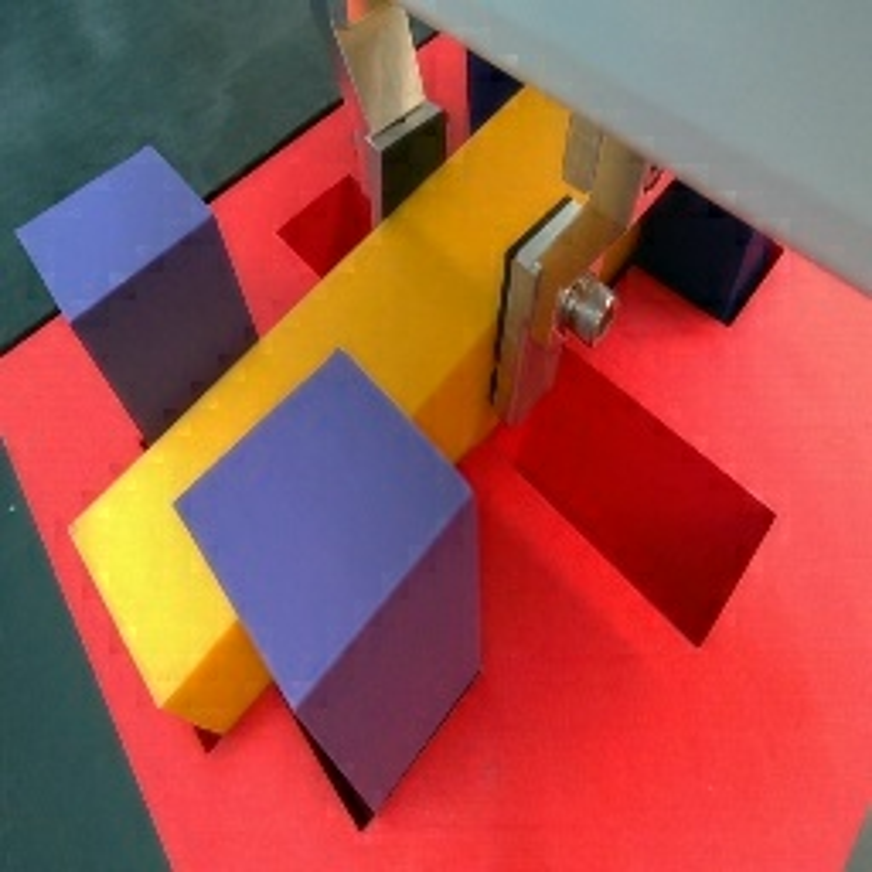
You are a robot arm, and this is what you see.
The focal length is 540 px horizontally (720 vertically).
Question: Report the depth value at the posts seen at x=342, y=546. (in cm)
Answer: 6.9 centimetres

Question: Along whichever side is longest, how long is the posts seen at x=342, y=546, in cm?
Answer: 5.6 centimetres

